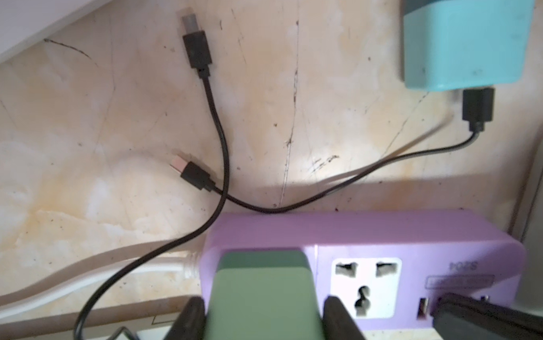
(1) Checking: how far is the point at x=418, y=263 from my camera right now? In centimeters, please. No need to be exact.
Solution: 13 centimetres
(2) How far is it from the point at x=418, y=263 over to the point at x=187, y=154? In centimeters, please. No need to be exact.
Solution: 13 centimetres
(3) Tell me the distance from the viewpoint to the point at x=407, y=7. In centimeters, please. No need to be exact.
Solution: 12 centimetres
(4) Quick check: how far is the point at x=8, y=232 from the point at x=439, y=170? In centimeters, please. No need to be exact.
Solution: 25 centimetres
(5) What's nearer the camera in this picture, the point at x=213, y=119 or the point at x=131, y=240?
Solution: The point at x=213, y=119
(6) If I'm looking through this camera, how far away is the point at x=8, y=232? In centimeters, please. No need to be exact.
Solution: 15 centimetres
(7) Estimate depth: the point at x=187, y=154. In centimeters, please. No need to be exact.
Solution: 14 centimetres
